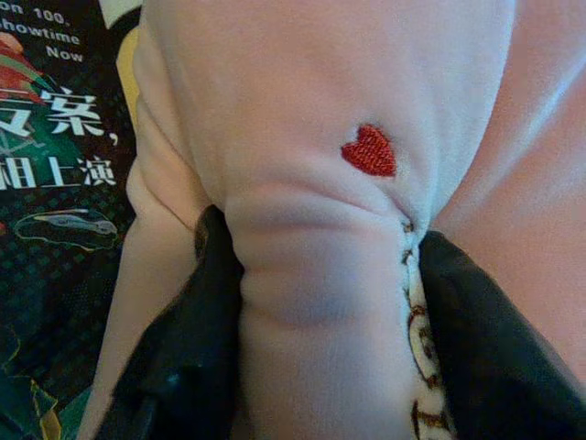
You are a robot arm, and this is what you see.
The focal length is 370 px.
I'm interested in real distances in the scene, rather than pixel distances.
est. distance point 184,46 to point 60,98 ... 80 mm
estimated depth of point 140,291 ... 105 mm
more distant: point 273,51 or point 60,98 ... Point 60,98
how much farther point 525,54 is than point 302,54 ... 29 mm
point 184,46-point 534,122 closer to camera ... Point 184,46
